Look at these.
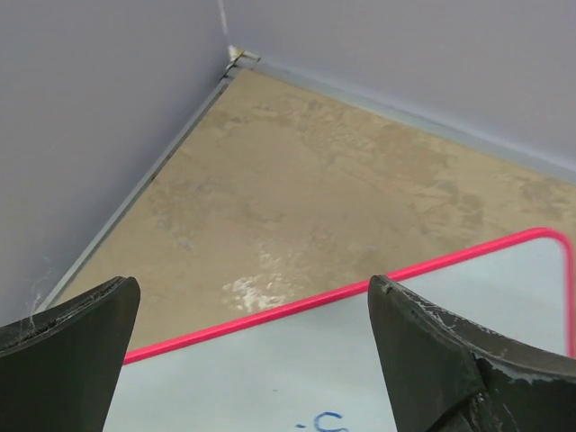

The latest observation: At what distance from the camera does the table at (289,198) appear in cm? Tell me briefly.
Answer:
The depth is 55.4 centimeters.
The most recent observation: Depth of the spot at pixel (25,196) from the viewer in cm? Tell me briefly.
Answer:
Its depth is about 44.6 centimeters.
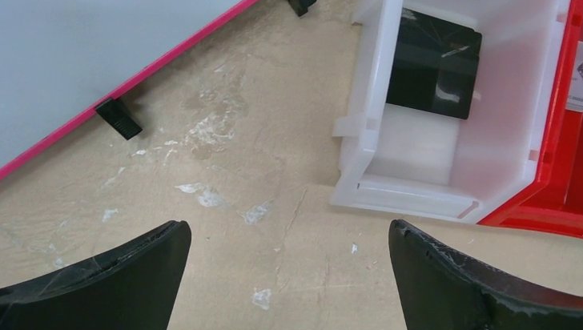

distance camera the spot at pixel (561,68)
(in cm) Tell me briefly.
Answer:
I'd say 21.1 centimeters.
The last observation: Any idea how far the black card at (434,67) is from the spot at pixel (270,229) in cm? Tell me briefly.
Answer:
Close to 18.2 centimeters.
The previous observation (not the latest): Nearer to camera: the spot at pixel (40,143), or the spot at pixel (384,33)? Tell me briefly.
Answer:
That would be the spot at pixel (40,143).
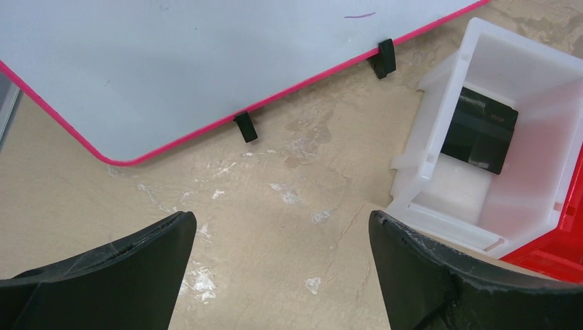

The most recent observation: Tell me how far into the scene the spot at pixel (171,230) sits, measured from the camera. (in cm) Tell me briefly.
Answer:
Its depth is about 11.8 centimeters.
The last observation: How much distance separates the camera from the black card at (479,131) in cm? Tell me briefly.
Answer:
It's about 30.3 centimeters away.
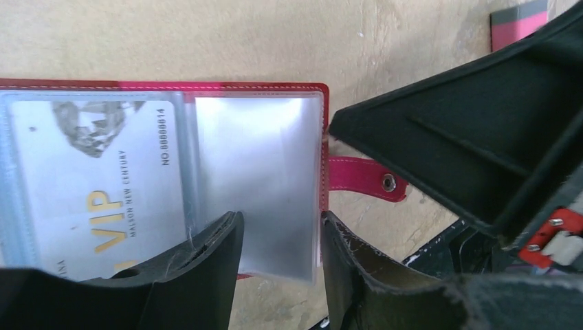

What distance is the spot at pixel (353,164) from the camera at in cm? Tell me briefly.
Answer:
I'd say 16.4 centimeters.
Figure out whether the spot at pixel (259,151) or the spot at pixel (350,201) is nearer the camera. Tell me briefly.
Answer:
The spot at pixel (259,151) is in front.
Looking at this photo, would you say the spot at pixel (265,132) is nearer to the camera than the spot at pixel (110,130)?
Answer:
no
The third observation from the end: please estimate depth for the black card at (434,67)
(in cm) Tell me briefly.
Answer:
Close to 26.9 centimeters.
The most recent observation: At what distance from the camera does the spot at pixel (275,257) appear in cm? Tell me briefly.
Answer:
Maybe 16.0 centimeters.
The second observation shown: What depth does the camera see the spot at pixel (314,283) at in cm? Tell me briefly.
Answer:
About 28.2 centimeters from the camera.
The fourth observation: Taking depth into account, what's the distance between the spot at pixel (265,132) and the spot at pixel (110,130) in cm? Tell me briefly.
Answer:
6.6 centimeters
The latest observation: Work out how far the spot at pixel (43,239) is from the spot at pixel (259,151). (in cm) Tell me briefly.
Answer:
About 9.5 centimeters apart.
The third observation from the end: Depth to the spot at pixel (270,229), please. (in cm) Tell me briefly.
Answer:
Depth: 27.4 centimeters.
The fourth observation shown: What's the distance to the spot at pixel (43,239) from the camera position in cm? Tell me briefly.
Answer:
It's roughly 11.6 centimeters from the lens.
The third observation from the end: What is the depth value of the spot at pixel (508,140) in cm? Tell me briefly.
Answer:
Roughly 22.9 centimeters.
